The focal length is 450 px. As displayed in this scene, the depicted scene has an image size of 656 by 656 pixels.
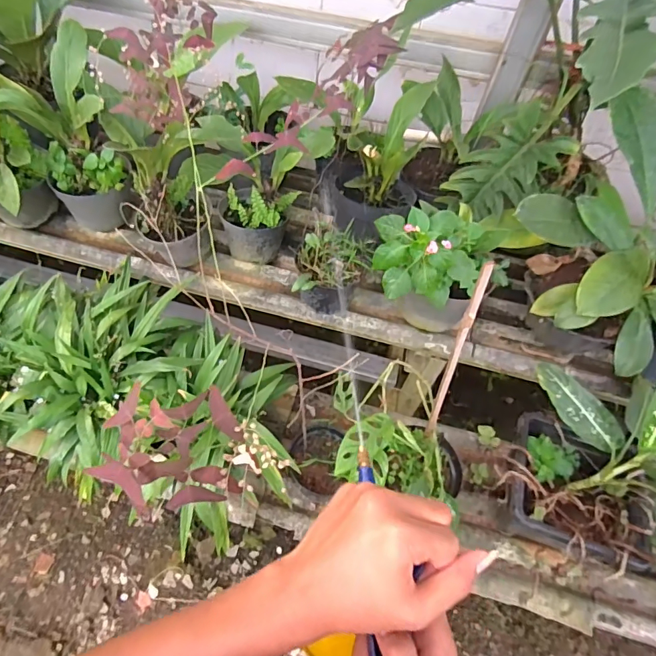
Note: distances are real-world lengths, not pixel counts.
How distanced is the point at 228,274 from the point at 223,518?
518mm

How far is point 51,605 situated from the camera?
1.279 m

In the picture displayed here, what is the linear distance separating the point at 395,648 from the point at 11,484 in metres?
1.586

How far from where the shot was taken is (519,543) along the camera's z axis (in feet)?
3.416

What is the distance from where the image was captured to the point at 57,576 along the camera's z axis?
1312mm

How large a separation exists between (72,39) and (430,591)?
3.401ft

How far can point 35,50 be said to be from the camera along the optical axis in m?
1.040

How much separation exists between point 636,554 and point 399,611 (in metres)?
0.839

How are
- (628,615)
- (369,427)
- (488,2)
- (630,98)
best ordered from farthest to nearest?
(488,2)
(628,615)
(630,98)
(369,427)

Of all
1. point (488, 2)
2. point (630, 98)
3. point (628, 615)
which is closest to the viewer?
point (630, 98)

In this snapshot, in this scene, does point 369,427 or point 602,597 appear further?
point 602,597

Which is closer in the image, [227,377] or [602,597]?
[227,377]

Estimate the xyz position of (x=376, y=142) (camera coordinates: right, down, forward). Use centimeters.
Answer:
(10.8, -42.0, 100.1)

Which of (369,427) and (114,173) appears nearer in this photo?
(369,427)

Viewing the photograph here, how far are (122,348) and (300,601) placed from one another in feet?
2.276

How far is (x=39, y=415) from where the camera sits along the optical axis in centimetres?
82.9

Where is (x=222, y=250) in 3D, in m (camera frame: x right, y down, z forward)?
(-0.252, -0.187, 1.051)

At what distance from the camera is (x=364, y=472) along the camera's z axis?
15.46 inches

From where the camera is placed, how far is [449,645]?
0.316m

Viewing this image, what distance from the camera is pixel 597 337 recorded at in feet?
2.933

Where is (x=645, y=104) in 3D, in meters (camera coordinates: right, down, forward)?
(0.600, -0.425, 0.871)

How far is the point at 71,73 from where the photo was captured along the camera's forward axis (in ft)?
2.710

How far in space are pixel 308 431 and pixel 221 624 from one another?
0.733 m
